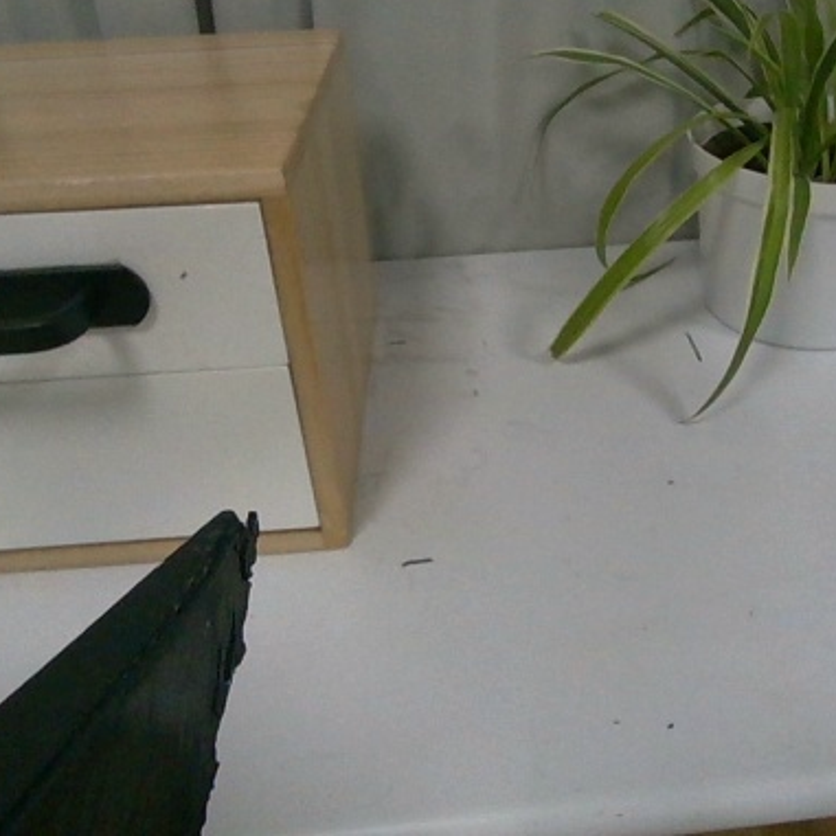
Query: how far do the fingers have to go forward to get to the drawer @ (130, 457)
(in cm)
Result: 24.7 centimetres
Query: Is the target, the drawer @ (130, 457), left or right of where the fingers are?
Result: left
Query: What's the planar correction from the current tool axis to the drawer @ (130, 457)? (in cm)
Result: left 18.3 centimetres, down 19.3 centimetres
